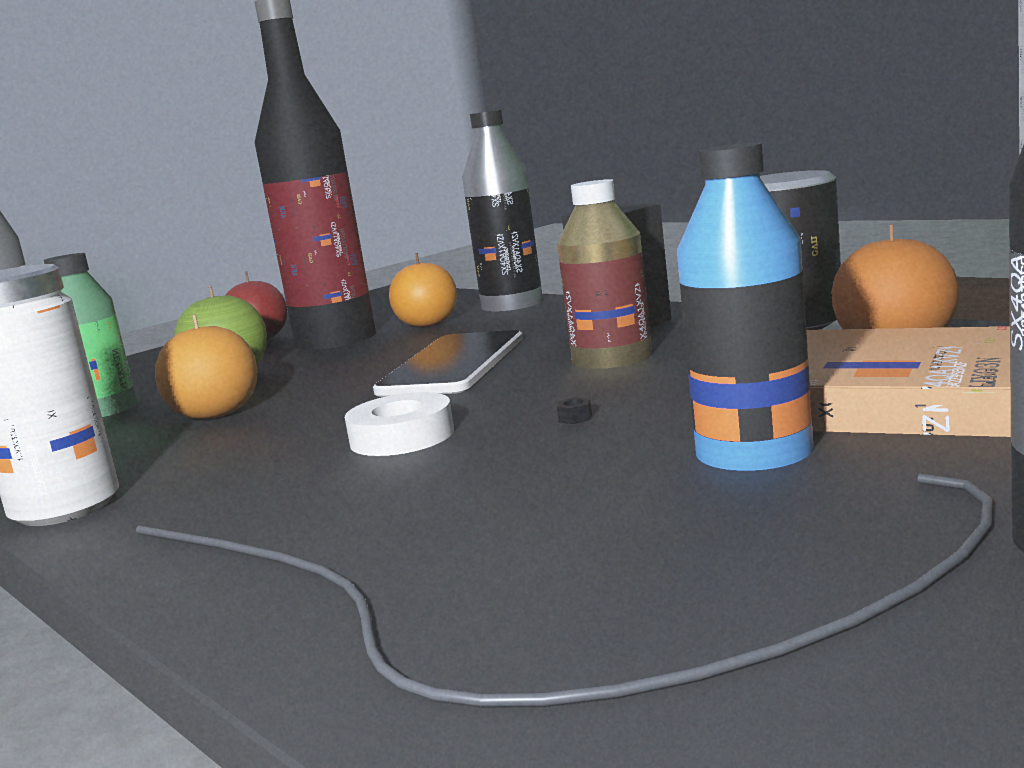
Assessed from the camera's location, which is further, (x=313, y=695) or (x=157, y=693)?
(x=157, y=693)

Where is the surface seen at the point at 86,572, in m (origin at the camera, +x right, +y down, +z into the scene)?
(-0.207, 0.092, 0.501)

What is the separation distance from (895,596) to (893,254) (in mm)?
334

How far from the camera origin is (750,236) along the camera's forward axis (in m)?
0.48

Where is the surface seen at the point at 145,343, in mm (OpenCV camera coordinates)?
(-1658, -183, 4663)

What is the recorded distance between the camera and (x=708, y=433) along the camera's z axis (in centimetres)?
51.8

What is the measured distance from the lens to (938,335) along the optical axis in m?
0.60

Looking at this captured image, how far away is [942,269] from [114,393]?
23.70 inches

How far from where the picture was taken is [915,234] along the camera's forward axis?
4645 millimetres

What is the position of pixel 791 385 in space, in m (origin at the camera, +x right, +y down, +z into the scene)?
(0.136, 0.001, 0.501)

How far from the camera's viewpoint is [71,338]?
1.858ft

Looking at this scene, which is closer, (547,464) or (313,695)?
(313,695)

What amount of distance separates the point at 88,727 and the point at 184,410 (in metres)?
1.07

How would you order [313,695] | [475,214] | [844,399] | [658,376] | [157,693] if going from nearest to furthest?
[313,695]
[157,693]
[844,399]
[658,376]
[475,214]

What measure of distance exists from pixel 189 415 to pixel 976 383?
510 millimetres

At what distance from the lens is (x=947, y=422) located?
51.7 cm

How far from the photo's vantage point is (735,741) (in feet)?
1.00

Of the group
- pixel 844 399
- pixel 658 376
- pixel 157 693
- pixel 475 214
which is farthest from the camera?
pixel 475 214

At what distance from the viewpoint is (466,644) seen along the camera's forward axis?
0.38 metres

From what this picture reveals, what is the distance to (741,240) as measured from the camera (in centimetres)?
48.2

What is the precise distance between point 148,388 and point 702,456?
0.53 m

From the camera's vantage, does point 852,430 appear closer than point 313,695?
No

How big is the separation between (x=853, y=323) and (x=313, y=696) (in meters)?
0.44
